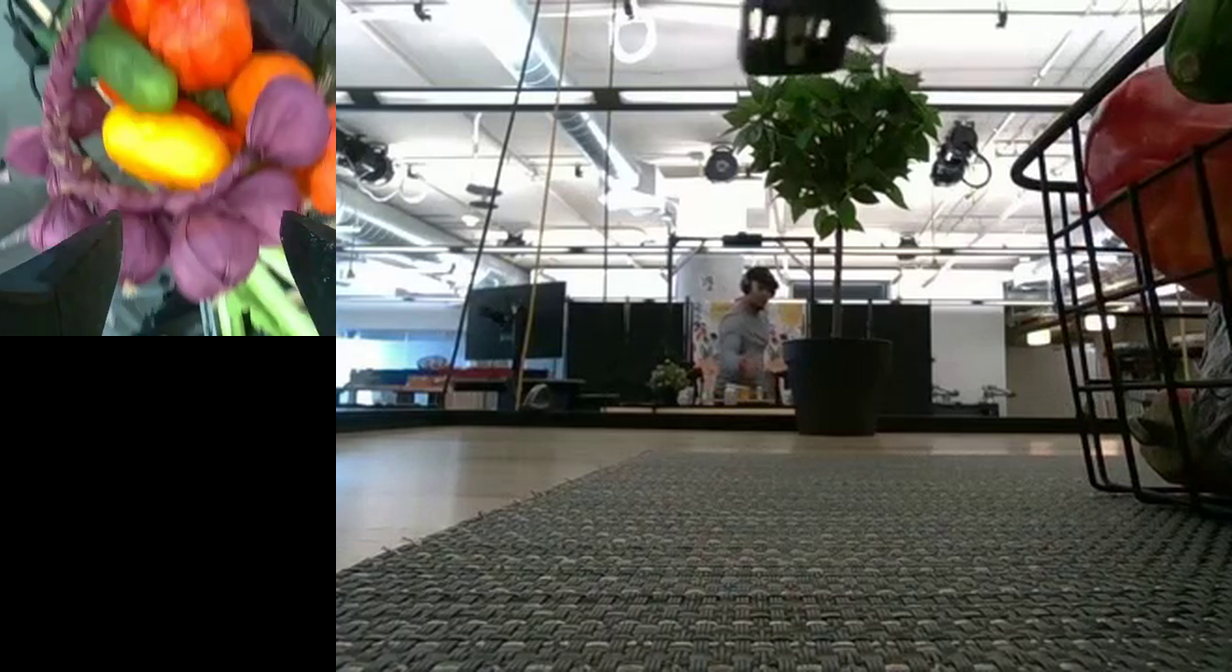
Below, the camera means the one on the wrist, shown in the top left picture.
How far is the yellow pepper at (163, 143) from the end of the gripper fingers?
Answer: 10.6 centimeters
